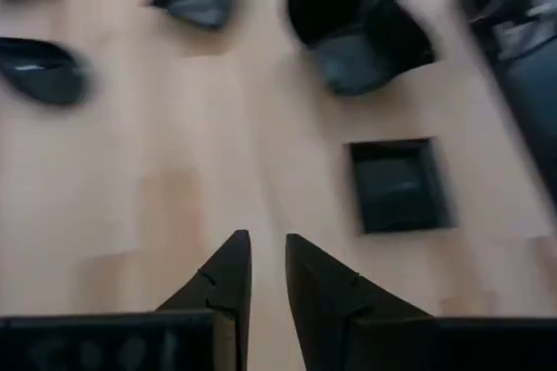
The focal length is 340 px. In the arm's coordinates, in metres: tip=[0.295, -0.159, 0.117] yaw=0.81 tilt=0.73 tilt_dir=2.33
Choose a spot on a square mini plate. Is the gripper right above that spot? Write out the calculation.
Square mini plate: at (401, 202)
Going straight down, the gripper lands at: (250, 282)
Error right in the image ≈ 0.098 m
Error up in the image ≈ 0.049 m
Image right, in the arm's axes = (cos(yaw), sin(yaw)) = (cos(0.81), sin(0.81)) = (0.689, 0.724)
Image up, in the arm's axes = (-sin(yaw), cos(yaw)) = (-0.724, 0.689)
Move = error right × image right + error up × image up = 0.098 × (0.689, 0.724) + 0.049 × (-0.724, 0.689) = (0.032, 0.105) m
Target = tip + move = (0.295, -0.159) + (0.032, 0.105) = (0.327, -0.054) m
Distance to move = √(0.032² + 0.105²) = 0.110 m
Lined up (within 0.02 m)? 0.110 ≥ 0.02, so no
